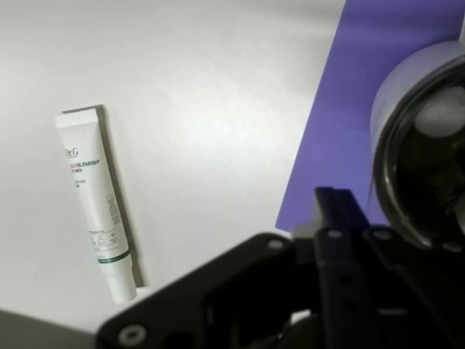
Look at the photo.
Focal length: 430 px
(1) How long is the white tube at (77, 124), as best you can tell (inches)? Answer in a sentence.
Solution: Lengthwise, the white tube at (77, 124) comes in at around 6 inches.
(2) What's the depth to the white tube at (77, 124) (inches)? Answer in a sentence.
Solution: The camera is separated from the white tube at (77, 124) by 11 inches.
